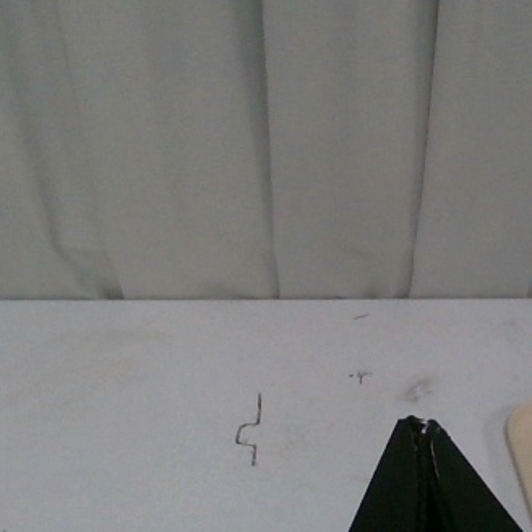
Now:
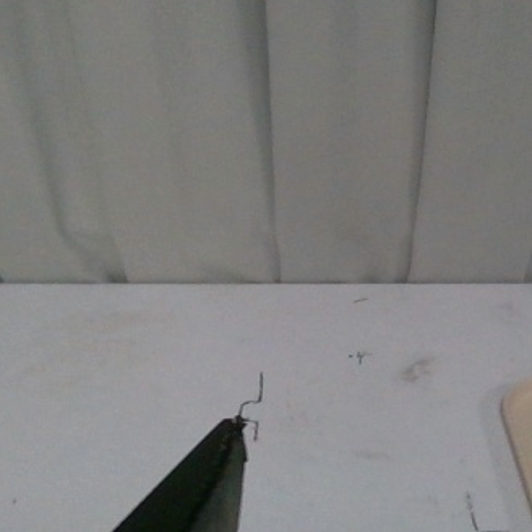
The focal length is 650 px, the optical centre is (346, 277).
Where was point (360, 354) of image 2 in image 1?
[361, 373]
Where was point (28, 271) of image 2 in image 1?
[22, 288]
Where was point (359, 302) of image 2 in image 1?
[359, 319]
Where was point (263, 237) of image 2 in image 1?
[261, 253]
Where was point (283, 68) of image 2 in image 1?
[280, 83]
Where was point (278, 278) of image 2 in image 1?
[276, 294]
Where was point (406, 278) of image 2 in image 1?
[407, 294]
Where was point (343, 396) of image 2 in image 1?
[343, 418]
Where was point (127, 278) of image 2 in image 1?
[123, 294]
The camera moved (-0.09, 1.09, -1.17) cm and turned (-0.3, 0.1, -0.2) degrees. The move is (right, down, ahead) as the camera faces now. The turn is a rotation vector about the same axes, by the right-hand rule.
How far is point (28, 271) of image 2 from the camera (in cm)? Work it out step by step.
Same point in image 1: (22, 288)
Lens distortion: small
Corrected for the turn = (22, 288) rotated by (0.3, -0.1, 0.2) degrees = (21, 283)
Shift in y = 283 − 271 = 12 px
Pixels from centre = 283 − 277 = 6 px
Depth = (focal length × move down − pixels from centre × move ahead) ÷ shift = (650 × 1.09 − 6 × (-1.17)) ÷ 12 = (708.5 − (-7.02)) ÷ 12 = 715.52 ÷ 12 = 59.6 cm
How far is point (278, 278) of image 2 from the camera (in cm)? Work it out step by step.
Same point in image 1: (276, 294)
Lens distortion: small
Corrected for the turn = (276, 294) rotated by (0.3, -0.1, 0.2) degrees = (275, 290)
Shift in y = 290 − 278 = 12 px
Pixels from centre = 290 − 277 = 13 px
Depth = (focal length × move down − pixels from centre × move ahead) ÷ shift = (650 × 1.09 − 13 × (-1.17)) ÷ 12 = (708.5 − (-15.21)) ÷ 12 = 723.71 ÷ 12 = 60.3 cm
